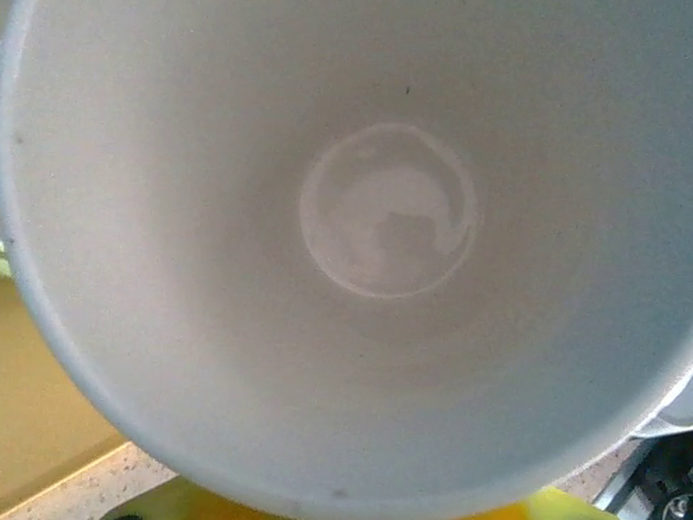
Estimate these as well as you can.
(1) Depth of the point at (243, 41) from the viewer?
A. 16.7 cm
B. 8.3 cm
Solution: B
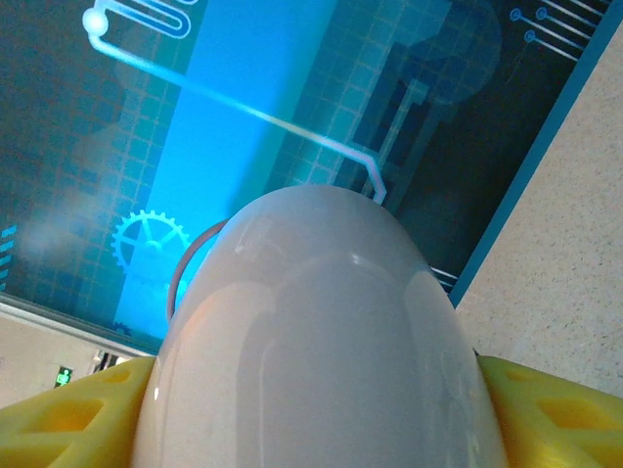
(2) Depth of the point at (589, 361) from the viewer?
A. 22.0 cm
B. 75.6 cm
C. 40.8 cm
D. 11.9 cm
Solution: C
